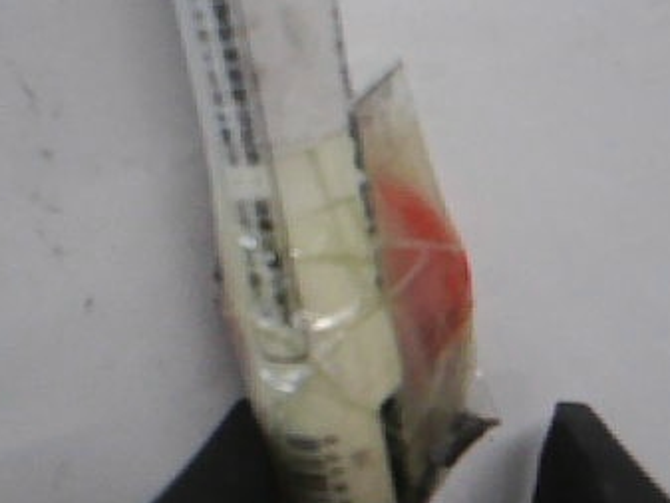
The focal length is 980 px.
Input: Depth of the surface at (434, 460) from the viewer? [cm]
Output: 10.8
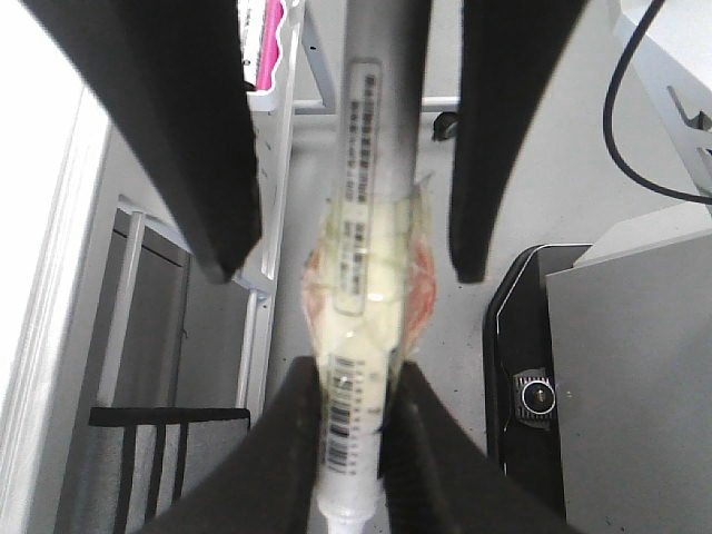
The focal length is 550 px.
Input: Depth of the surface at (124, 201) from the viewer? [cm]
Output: 37.0
